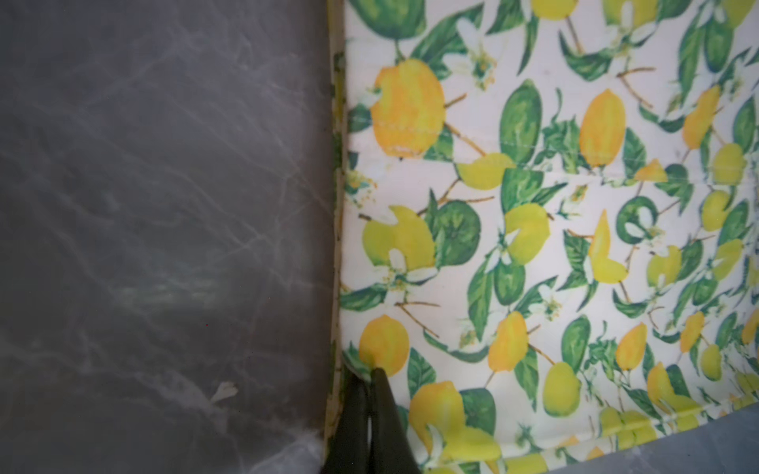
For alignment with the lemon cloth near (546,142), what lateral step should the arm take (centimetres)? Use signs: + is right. 6.7
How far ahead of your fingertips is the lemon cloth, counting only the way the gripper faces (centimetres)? 4.0
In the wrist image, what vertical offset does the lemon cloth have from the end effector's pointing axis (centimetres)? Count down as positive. -7.1
